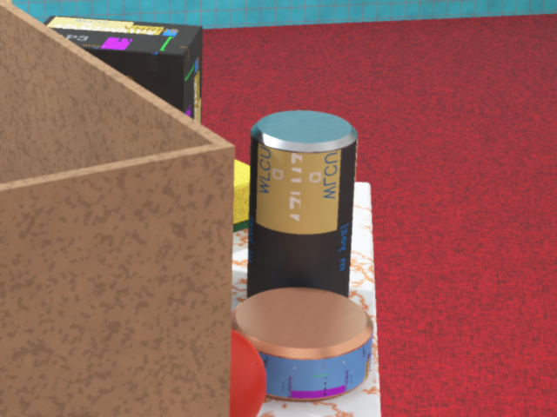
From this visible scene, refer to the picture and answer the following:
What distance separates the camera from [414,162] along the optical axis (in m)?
2.955

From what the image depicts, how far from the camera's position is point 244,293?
0.968m

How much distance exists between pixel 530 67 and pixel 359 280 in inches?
104.13

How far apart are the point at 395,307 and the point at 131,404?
176.4 centimetres

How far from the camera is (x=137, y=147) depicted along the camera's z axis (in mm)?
670

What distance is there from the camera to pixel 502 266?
252.3 cm

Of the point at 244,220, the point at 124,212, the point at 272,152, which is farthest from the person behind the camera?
the point at 244,220

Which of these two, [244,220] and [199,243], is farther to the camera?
[244,220]

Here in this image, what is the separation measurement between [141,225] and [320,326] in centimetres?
28.1

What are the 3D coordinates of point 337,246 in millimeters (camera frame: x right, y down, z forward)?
(36, 23, 916)

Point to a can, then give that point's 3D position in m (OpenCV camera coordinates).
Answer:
(301, 202), at (0.014, -0.003, 0.894)

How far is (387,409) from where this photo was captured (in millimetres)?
2080

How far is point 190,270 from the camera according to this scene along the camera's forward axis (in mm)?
614

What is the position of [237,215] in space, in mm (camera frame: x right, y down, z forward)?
(-29, 5, 1050)

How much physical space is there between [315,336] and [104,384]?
0.250 metres

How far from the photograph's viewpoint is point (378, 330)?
2.295m

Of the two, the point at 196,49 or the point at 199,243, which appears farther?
the point at 196,49

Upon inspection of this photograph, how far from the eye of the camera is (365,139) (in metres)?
3.064
